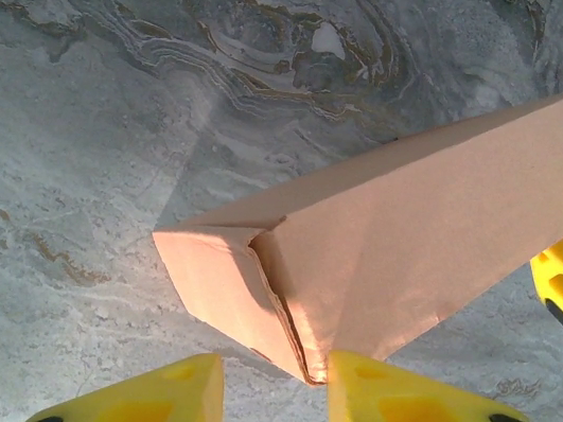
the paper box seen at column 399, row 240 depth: 11.2 centimetres
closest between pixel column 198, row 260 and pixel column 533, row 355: Pixel column 198, row 260
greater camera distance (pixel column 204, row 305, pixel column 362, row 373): Pixel column 204, row 305
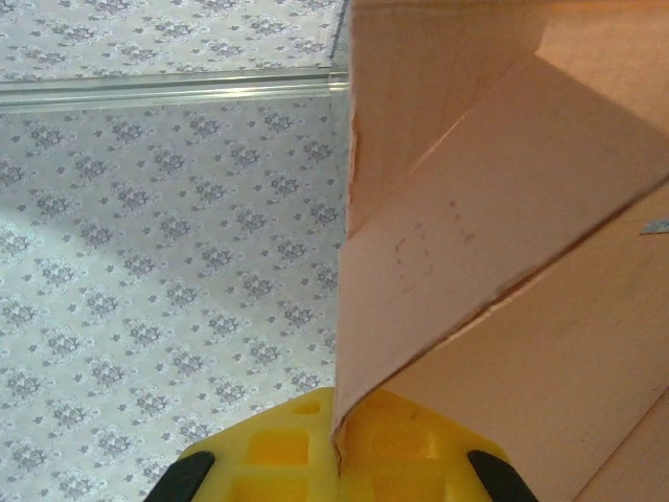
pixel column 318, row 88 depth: 72.8 centimetres
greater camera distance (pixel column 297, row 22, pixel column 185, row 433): Pixel column 185, row 433
